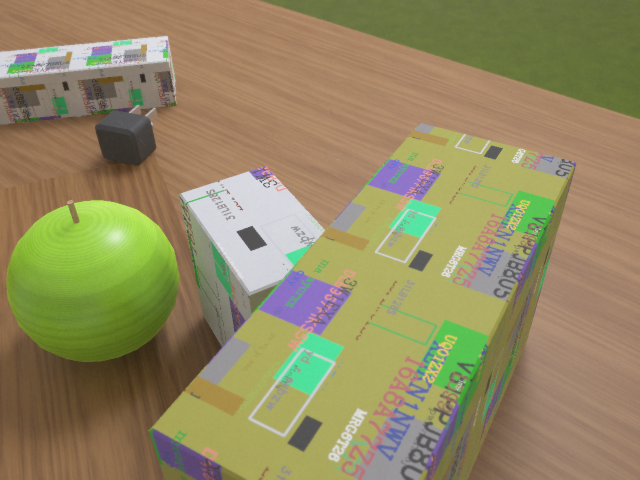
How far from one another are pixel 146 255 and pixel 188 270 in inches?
2.89

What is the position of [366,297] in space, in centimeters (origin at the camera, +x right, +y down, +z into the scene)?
(1.3, 1.6, 18.6)

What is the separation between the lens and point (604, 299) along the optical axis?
0.321 meters

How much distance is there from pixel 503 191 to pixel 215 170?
234 millimetres

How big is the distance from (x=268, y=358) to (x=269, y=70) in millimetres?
393

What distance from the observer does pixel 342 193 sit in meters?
0.393

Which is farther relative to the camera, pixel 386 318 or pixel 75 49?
pixel 75 49

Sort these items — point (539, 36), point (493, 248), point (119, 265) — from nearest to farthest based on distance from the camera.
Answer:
point (493, 248), point (119, 265), point (539, 36)

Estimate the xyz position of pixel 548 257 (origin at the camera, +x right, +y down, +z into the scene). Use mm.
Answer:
(91, 7, 259)

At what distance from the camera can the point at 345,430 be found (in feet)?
0.500

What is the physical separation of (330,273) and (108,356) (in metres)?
0.131

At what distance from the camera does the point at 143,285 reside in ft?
0.873

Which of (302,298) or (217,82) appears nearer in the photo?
(302,298)

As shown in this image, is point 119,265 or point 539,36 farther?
point 539,36

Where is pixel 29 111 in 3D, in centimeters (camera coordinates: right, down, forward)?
(-20.7, -9.2, 46.2)

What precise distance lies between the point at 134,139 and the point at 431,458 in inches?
12.41

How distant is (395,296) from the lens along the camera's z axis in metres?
0.186

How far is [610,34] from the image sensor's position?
8.091ft

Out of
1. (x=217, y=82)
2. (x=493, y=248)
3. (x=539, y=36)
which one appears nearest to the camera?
(x=493, y=248)

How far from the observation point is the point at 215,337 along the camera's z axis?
30.6 centimetres

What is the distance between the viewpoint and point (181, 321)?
1.032 feet

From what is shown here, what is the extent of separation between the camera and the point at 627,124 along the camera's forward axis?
448 mm

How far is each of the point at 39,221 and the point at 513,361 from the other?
20.8cm
